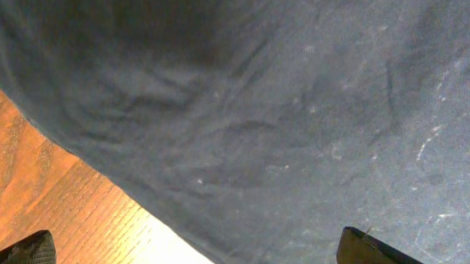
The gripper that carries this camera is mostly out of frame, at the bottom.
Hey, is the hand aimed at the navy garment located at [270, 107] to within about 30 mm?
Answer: no
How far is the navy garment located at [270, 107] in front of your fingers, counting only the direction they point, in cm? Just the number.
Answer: 10.2
